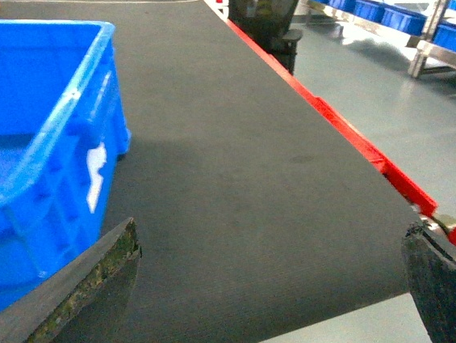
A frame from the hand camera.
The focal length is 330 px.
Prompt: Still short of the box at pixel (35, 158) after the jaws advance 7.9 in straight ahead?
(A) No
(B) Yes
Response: A

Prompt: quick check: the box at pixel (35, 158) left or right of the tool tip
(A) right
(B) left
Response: B

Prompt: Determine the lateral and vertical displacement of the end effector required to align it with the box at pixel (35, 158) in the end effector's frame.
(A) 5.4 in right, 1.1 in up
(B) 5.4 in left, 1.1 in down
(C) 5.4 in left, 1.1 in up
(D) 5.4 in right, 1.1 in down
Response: B

